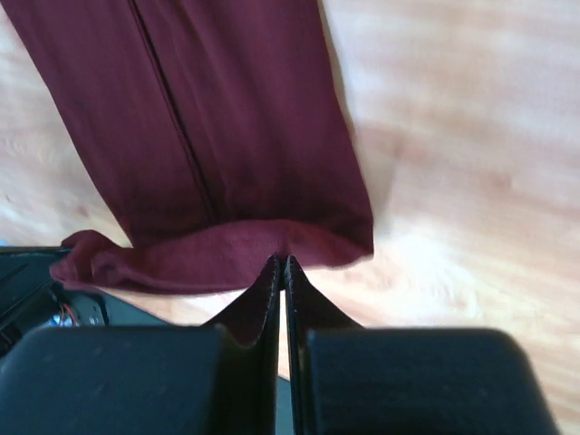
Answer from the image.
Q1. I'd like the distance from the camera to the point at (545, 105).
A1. The depth is 16.1cm.

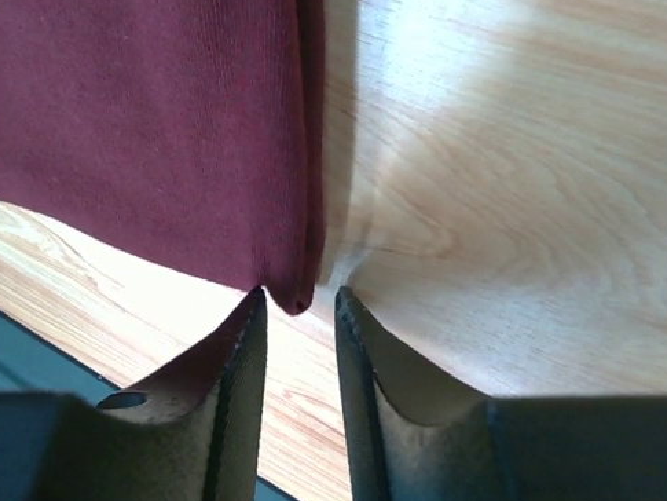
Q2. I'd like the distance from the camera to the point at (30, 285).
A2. The depth is 24.3cm.

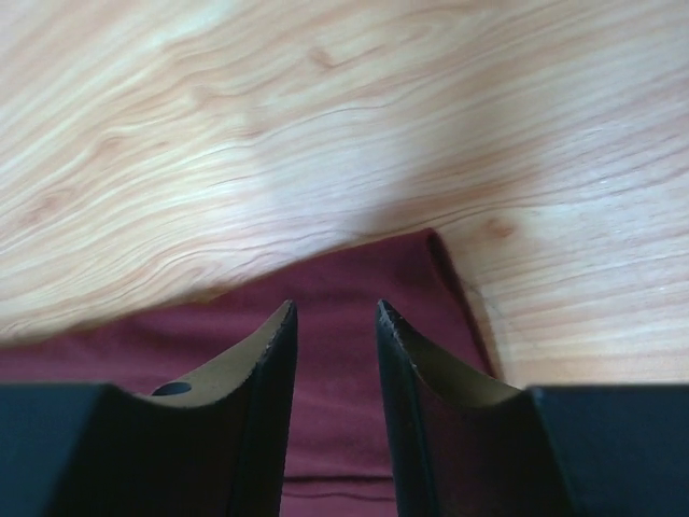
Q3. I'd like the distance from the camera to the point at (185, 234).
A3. The depth is 19.4cm.

